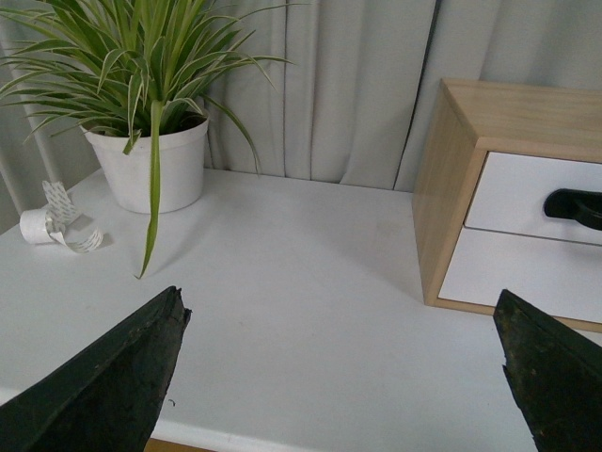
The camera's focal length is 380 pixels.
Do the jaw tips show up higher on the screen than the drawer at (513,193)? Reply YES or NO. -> NO.
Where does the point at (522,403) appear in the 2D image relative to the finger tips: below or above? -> In the 2D image, the point at (522,403) is below the finger tips.
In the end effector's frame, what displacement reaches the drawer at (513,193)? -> Move 19.1 centimeters to the right, 7.8 centimeters down and 24.3 centimeters forward.
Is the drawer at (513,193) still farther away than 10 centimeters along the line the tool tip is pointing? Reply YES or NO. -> YES.
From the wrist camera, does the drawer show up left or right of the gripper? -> Should be right.
